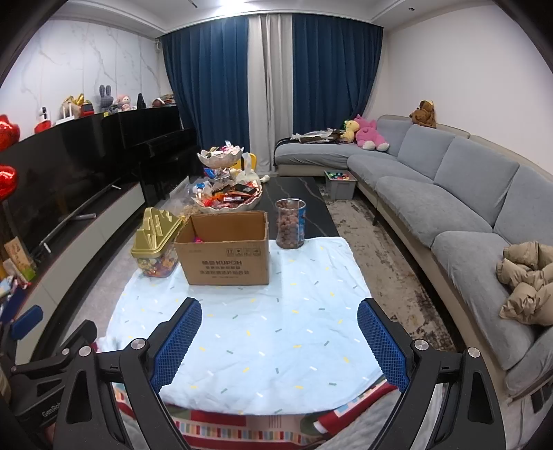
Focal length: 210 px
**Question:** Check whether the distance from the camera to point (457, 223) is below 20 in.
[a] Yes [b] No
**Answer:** b

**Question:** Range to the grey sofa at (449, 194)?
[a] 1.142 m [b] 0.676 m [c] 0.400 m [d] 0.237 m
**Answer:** a

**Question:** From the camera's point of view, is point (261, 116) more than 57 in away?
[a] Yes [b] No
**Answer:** a

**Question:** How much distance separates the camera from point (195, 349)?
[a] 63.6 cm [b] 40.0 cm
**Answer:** b

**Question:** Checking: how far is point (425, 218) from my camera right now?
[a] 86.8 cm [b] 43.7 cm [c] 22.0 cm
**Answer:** a

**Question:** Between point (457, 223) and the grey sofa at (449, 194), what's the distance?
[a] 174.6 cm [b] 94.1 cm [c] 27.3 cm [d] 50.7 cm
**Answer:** d

